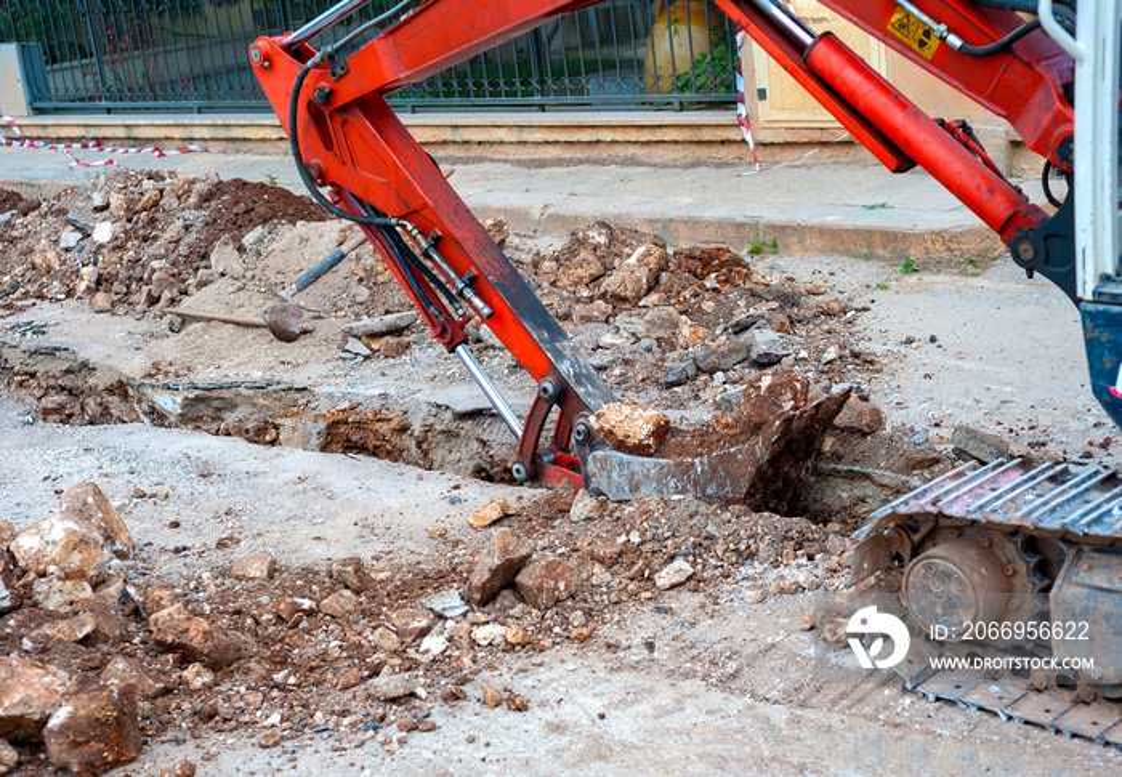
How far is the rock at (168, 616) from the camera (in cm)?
393.9
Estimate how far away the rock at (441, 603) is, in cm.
414.1
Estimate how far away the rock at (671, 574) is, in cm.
412.1
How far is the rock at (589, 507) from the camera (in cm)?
466.0
